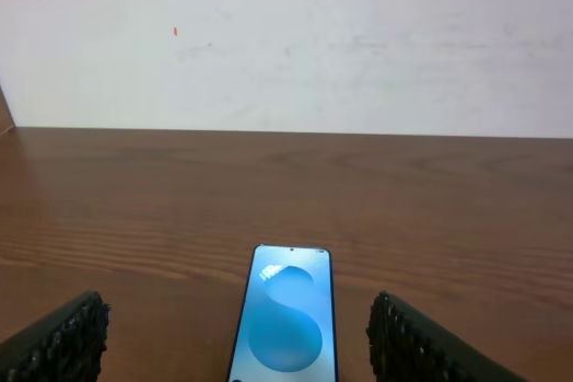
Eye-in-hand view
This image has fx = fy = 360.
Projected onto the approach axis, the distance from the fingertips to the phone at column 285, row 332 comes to 12.3 centimeters.
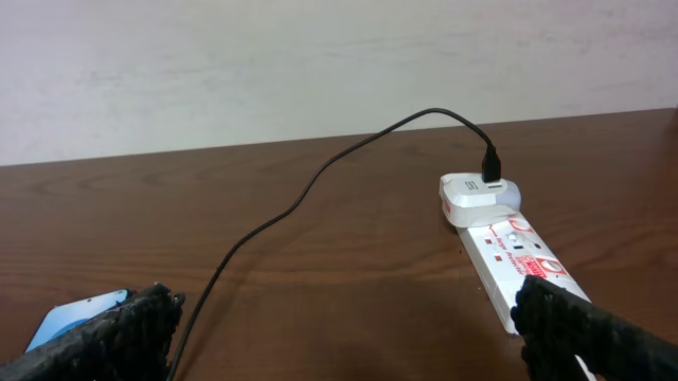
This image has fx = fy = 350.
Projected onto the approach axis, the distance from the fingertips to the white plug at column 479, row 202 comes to 21.3 centimeters.
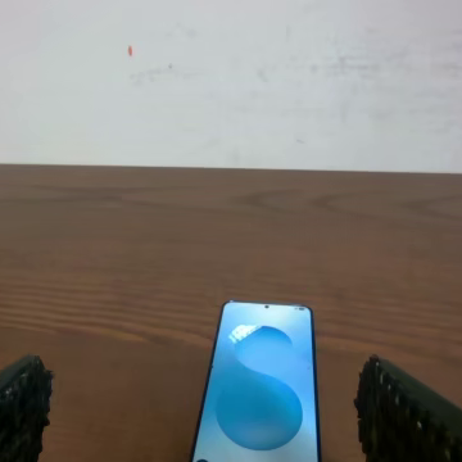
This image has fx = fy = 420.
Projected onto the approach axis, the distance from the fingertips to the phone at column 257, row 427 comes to 10.5 centimeters.
